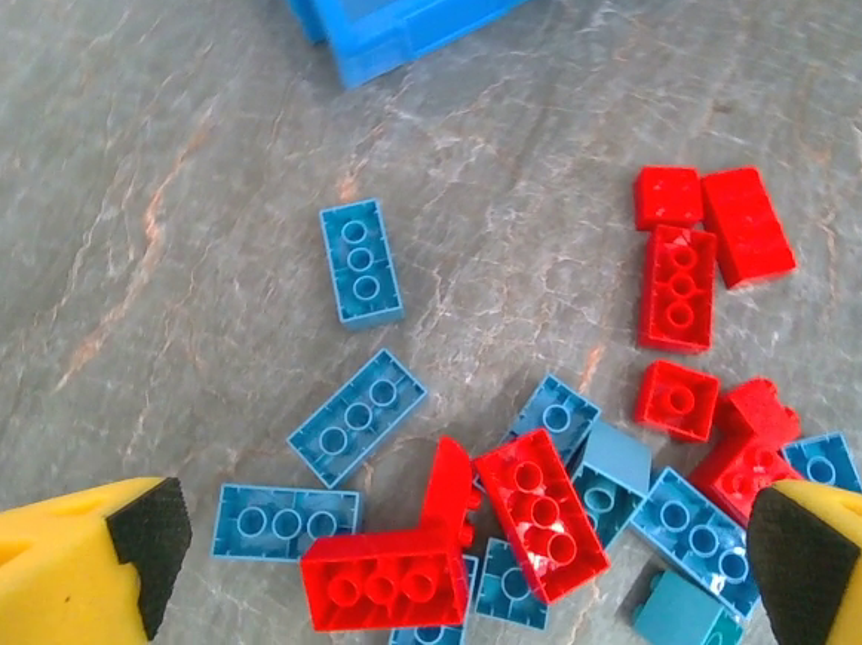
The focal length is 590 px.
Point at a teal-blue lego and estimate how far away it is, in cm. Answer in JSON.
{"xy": [681, 614], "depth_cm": 25.1}
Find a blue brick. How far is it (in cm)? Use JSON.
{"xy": [355, 421], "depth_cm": 28.6}
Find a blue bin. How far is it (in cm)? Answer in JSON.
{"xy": [407, 18], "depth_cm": 31.4}
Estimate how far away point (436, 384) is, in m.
0.305
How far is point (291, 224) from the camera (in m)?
0.333
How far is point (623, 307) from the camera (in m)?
0.319
